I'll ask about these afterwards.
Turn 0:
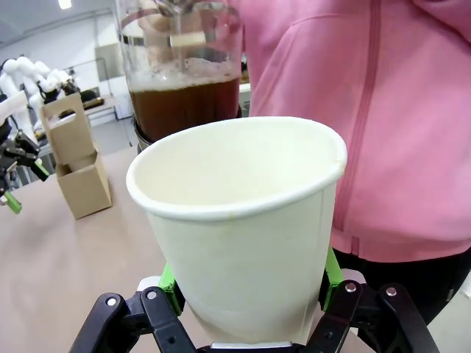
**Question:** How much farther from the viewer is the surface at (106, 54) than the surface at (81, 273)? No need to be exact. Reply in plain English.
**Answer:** The surface at (106, 54) is 483 cm farther back.

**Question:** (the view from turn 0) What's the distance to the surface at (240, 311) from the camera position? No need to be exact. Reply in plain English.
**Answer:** It's roughly 9 cm from the lens.

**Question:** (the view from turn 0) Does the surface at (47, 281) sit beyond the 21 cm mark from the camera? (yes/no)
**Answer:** Yes.

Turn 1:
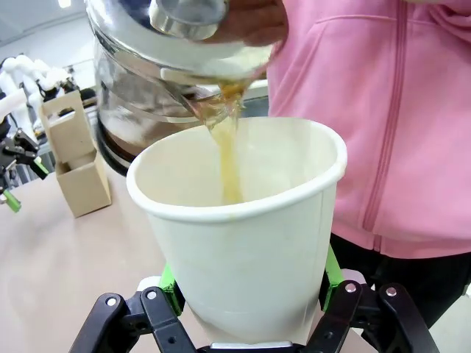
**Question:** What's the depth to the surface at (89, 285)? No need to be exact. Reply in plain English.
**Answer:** It's roughly 30 cm from the lens.

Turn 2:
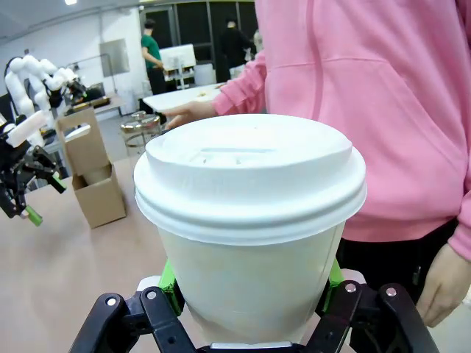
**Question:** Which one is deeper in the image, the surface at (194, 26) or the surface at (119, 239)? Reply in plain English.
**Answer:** That would be the surface at (194, 26).

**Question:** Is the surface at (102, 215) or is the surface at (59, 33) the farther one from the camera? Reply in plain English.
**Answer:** That would be the surface at (59, 33).

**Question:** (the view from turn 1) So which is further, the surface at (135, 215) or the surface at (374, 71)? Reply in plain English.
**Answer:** The surface at (135, 215).

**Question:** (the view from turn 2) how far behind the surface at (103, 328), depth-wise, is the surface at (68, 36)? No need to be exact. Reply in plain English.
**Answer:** Close to 441 cm.

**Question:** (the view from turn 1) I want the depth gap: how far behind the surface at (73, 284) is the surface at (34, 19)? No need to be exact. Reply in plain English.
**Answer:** About 347 cm further away.

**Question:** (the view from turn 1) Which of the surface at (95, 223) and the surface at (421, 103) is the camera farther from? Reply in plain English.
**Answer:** The surface at (95, 223), it's more distant.

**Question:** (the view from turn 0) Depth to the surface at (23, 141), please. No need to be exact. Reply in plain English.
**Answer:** Looks like 37 cm.

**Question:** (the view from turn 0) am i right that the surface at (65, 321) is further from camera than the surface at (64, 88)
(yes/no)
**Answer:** No.

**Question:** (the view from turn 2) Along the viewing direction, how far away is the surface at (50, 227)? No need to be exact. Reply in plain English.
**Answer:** It's 51 cm away.

